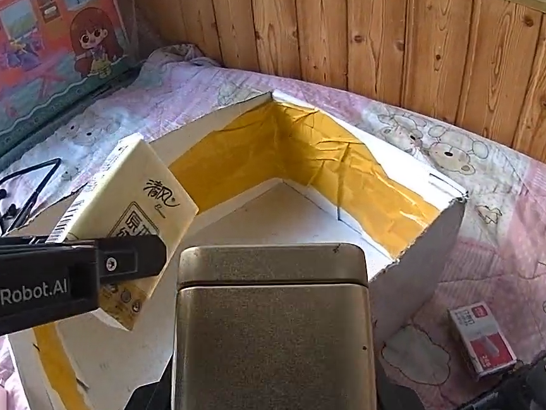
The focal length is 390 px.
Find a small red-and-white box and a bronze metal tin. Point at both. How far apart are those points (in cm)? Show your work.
Small red-and-white box: pixel (483, 341), depth ≈ 27.6 cm
Bronze metal tin: pixel (272, 360), depth ≈ 8.0 cm
Offset across the image ≈ 17.7 cm
Depth offset = 27.6 - 8.0 = 19.6 cm
Straight-line distance = sqrt(offset across the image^2 + depth offset^2) = sqrt(17.7^2 + 19.6^2) = 26.4 cm
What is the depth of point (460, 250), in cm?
36.2
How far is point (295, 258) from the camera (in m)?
0.090
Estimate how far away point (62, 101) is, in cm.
68.8
